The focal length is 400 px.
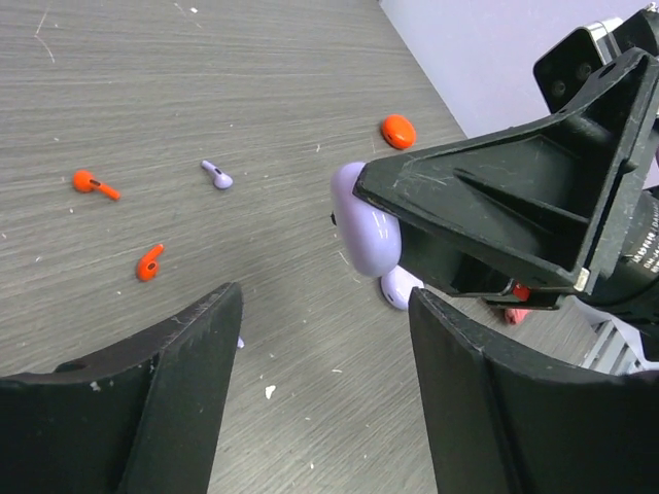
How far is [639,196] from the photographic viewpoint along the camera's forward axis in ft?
0.508

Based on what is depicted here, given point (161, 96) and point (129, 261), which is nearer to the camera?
point (129, 261)

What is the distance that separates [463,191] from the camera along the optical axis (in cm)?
14.7

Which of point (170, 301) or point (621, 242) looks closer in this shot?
point (621, 242)

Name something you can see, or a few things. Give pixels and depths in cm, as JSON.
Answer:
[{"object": "lilac earbud", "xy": [216, 175], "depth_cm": 35.7}]

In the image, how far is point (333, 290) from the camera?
0.382 metres

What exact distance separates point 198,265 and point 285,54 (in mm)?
323

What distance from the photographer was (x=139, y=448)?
70mm

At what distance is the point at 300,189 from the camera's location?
1.370ft

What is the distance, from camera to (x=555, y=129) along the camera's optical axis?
15.0cm

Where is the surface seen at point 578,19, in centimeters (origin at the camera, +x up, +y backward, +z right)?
(32.1, -55.7, 34.7)

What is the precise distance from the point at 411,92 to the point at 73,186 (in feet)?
1.670

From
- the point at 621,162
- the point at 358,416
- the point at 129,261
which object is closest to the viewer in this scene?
the point at 621,162

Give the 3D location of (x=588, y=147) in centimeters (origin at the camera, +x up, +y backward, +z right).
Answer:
(3.8, -15.2, 9.8)

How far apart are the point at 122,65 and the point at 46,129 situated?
0.103 m

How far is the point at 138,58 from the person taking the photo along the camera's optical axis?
382 mm

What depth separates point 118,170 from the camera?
322mm

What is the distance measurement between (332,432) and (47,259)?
241 millimetres
